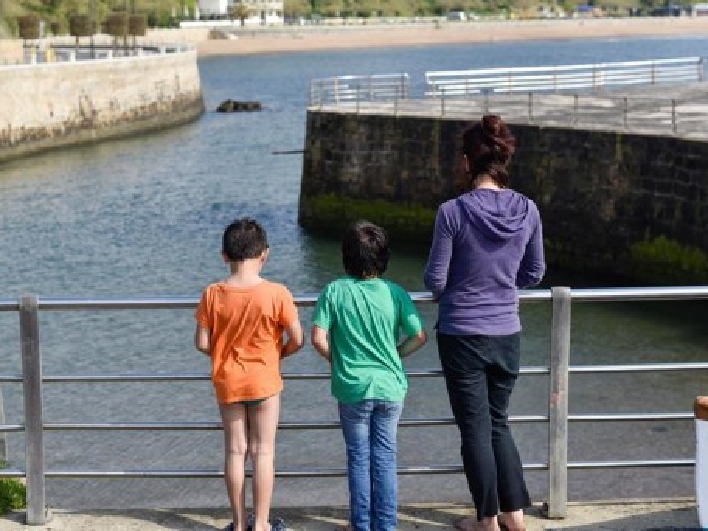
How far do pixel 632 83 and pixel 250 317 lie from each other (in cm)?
3828

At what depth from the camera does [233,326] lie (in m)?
5.97

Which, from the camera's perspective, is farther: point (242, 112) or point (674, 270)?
point (242, 112)

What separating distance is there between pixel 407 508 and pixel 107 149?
145 feet

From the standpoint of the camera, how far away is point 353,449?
19.8 ft

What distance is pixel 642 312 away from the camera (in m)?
20.6

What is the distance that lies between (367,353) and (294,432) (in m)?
8.16

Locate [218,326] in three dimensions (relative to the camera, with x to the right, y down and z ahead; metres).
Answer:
(-0.58, 0.26, 6.01)

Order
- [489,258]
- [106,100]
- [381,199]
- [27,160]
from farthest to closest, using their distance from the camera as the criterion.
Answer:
[106,100], [27,160], [381,199], [489,258]

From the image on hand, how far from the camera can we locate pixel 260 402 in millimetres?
6056

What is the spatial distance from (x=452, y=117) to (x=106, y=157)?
2213 centimetres

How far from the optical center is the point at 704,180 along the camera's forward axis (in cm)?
2214

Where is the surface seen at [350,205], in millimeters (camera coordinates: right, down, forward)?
(-78, -1201, 28378)

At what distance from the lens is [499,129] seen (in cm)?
592

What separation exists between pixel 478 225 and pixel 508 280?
27 centimetres

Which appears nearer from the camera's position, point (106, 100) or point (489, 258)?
point (489, 258)

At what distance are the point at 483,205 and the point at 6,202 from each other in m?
30.9

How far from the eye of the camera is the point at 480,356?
5.95 meters

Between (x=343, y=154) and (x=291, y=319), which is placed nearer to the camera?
(x=291, y=319)

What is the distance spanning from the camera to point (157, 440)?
45.6 feet

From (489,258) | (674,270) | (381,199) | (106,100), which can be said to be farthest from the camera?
(106,100)

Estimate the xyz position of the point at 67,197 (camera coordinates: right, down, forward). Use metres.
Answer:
(-7.34, -1.73, 36.27)

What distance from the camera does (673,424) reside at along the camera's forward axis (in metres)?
14.2
